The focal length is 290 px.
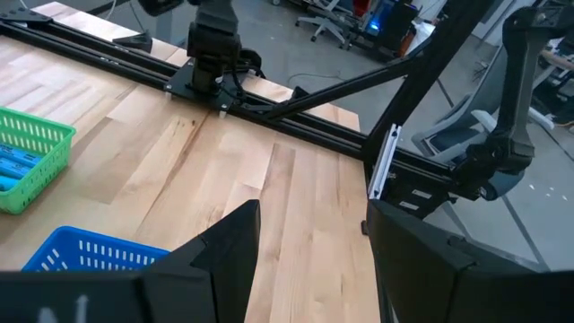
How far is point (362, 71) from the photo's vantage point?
3.357 metres

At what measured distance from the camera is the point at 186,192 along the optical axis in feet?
1.376

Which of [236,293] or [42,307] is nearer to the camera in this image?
[42,307]

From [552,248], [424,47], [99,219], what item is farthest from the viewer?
[552,248]

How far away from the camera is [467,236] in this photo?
1924 mm

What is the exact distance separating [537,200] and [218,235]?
11.404 ft

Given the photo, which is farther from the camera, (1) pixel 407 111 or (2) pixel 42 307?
(1) pixel 407 111

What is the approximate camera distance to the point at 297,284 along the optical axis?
1.241 feet

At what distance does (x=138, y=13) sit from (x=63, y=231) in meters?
2.718

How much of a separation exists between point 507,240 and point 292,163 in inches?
88.32

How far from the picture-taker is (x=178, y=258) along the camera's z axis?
6.2 cm

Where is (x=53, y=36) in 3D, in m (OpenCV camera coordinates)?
(-0.450, -0.244, 0.548)

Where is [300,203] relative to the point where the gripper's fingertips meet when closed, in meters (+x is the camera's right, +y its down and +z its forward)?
(0.009, 0.045, 0.371)

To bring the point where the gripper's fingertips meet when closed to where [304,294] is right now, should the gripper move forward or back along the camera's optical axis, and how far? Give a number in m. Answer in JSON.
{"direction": "forward", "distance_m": 0.262}

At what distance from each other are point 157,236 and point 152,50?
0.460 meters

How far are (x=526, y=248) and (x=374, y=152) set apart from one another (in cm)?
221.3

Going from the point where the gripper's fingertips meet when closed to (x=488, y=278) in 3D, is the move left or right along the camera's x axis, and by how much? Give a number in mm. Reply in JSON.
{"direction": "right", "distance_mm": 26}

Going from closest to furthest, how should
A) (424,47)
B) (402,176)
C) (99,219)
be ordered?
(99,219) < (424,47) < (402,176)

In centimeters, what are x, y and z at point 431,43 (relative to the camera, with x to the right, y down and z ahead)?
(22.6, -19.1, 45.6)

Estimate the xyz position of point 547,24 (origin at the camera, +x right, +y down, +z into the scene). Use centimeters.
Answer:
(47.1, -25.5, 52.5)

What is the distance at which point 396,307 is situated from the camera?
0.084 m

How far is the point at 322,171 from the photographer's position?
554 millimetres

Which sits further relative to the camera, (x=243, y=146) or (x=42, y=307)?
(x=243, y=146)

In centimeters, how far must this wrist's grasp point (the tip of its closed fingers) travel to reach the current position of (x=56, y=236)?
28.3

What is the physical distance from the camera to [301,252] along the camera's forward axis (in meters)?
0.415

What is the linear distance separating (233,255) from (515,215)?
115.29 inches

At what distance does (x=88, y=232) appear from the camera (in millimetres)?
282
